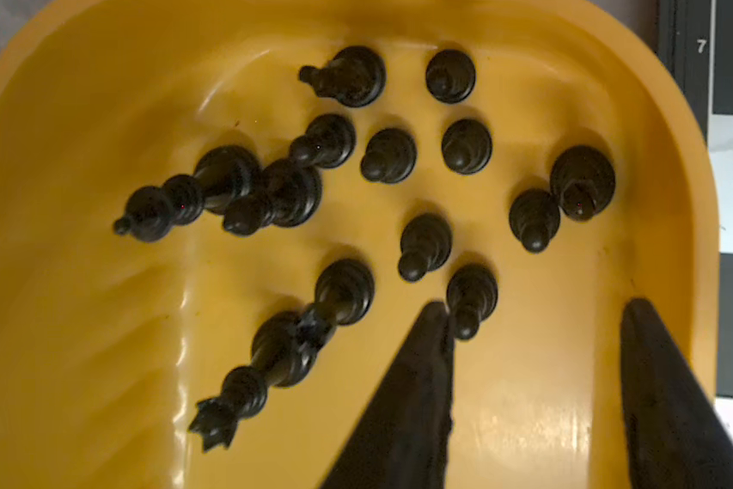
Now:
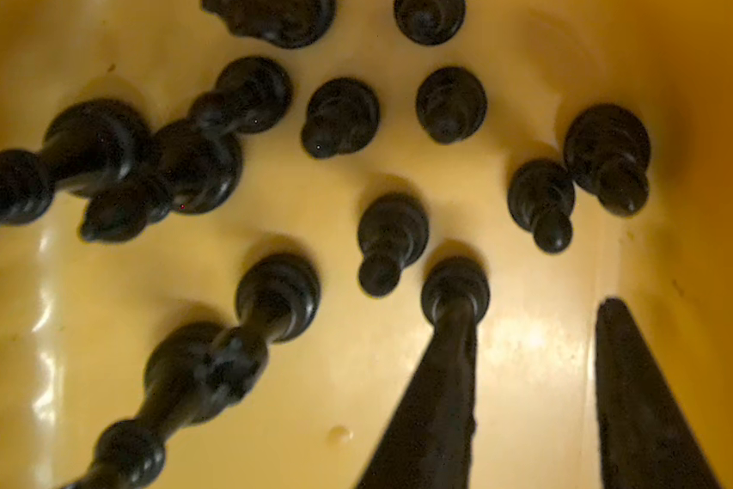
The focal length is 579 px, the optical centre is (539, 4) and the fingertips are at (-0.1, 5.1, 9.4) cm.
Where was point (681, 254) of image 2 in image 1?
[637, 261]
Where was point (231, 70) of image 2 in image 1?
[316, 122]
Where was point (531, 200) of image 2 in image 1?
[525, 219]
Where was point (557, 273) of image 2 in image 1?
[549, 278]
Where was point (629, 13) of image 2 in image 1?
[593, 76]
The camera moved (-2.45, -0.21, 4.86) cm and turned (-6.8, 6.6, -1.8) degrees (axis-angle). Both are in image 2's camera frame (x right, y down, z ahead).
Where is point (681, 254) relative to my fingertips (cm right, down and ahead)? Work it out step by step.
Match in image 1: (637, 261)
Lens distortion: small
Corrected for the turn = (637, 261) rotated by (6.8, -6.6, 1.8) degrees = (560, 182)
Parallax in x = 560 - 681 = -121 px
Pixels from centre = 560 - 539 = 21 px
Depth = (focal length * move right - pixels from centre * move ahead) / parallax = (579 * (-2.45) - 21 * 4.86) / (-121) = (-1418.55 - 102.06) / (-121) = -1520.61 / (-121) = 12.6 cm
Right of the camera: about 3.1 cm
Down from the camera: about 5.1 cm
From the fingertips = (right, down, depth) - fingertips = (3.1, 5.1, 12.6) - (-0.1, 5.1, 9.4) = (3.2, 0.0, 3.2) cm
Between the fingers? no
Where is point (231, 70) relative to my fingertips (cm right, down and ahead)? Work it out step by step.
Match in image 1: (316, 122)
Lens distortion: small, but non-square pixels can throw off triangulation
Depth by eye: about 12.5 cm
Right of the camera = (x - centre x) * depth / focal length = (231 - 539) * 12.5 / 579 = -6.6 cm
Down from the camera = (y - centre y) * depth / focal length = (70 - 4) * 12.5 / 579 = 1.4 cm
From the fingertips = (right, down, depth) - fingertips = (-6.6, 1.4, 12.5) - (-0.1, 5.1, 9.4) = (-6.5, -3.7, 3.1) cm
Between the fingers? no
